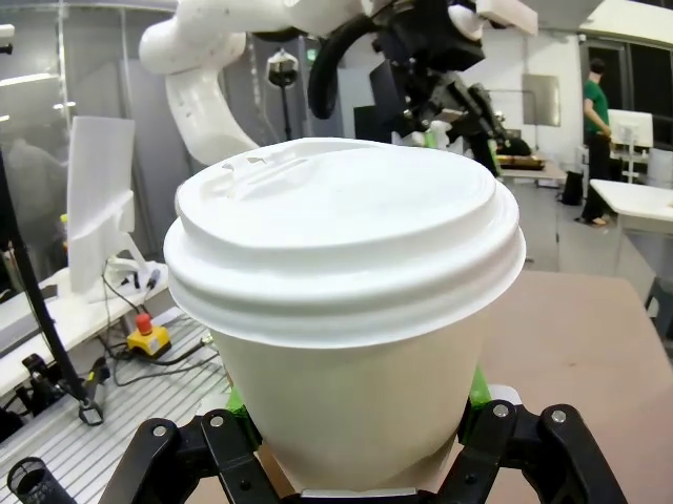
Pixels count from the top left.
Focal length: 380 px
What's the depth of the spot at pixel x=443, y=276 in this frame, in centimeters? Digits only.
6.2
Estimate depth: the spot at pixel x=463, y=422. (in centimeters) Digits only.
10.5
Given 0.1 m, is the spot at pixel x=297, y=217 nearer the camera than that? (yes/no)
yes
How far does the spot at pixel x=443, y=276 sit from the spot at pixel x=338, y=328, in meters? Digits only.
0.019
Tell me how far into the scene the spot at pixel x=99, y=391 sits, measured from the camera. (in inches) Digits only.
26.6
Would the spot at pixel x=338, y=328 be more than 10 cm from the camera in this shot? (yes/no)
no
